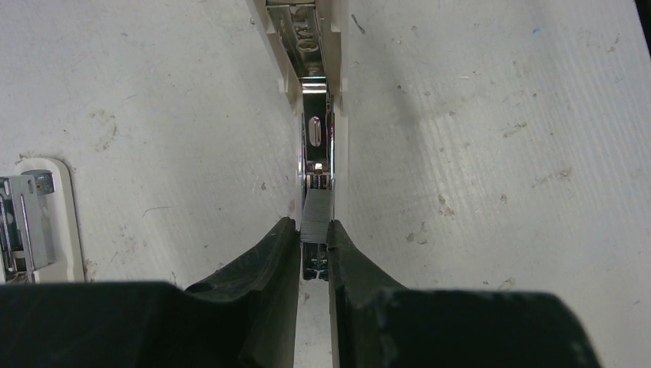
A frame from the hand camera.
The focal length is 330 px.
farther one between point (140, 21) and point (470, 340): point (140, 21)
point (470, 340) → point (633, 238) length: 0.23m
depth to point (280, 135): 0.19m
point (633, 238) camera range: 0.19m
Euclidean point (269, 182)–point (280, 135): 0.03m
